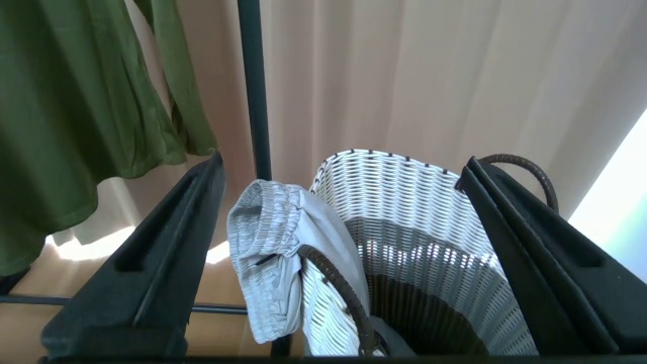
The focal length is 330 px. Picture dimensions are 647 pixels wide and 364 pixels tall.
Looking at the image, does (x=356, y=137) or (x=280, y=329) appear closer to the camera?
(x=280, y=329)

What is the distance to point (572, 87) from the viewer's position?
0.672 metres

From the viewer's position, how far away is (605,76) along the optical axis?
0.654 metres

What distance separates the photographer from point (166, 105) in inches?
20.63

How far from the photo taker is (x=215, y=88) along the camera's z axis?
0.667 meters

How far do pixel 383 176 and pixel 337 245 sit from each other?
277mm

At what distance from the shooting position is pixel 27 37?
0.368 m

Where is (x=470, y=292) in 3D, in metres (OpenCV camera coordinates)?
(0.257, 0.191, 0.572)

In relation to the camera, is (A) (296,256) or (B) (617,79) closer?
(A) (296,256)

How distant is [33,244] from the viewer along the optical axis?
45.1cm

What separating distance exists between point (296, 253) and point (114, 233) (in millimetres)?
781

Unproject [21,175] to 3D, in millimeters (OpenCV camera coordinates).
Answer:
(-395, -11, 421)

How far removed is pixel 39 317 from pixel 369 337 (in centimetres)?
84.6

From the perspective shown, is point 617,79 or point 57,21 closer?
point 57,21

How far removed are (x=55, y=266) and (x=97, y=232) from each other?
0.419ft

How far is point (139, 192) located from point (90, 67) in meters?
0.447

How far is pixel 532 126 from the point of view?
0.729m

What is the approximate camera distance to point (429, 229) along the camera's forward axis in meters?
0.588

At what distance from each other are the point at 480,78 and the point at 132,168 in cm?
67.3

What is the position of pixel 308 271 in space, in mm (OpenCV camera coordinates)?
(-16, 97, 363)

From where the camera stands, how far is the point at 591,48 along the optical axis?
62.3 centimetres
